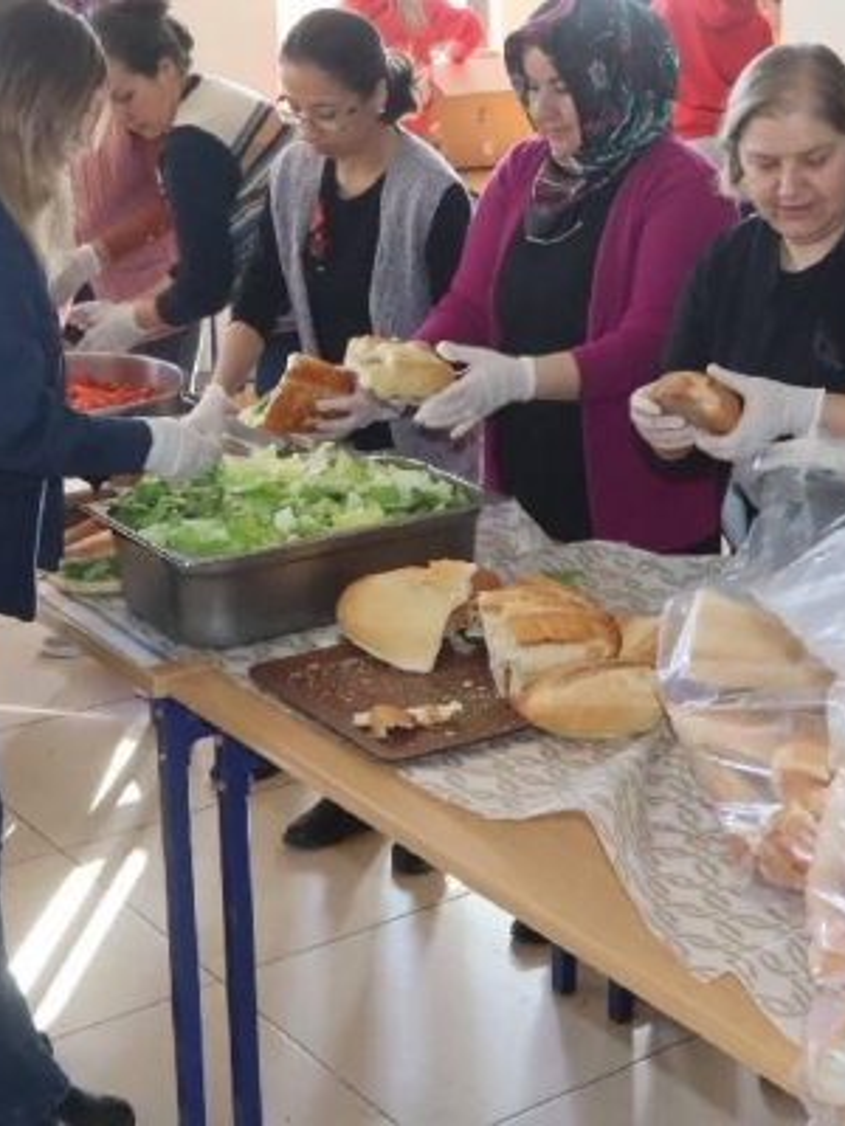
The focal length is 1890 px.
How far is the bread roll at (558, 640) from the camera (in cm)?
186.2
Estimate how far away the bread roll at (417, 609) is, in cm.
198.6
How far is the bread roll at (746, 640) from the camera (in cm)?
159.3
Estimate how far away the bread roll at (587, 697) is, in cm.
178.5
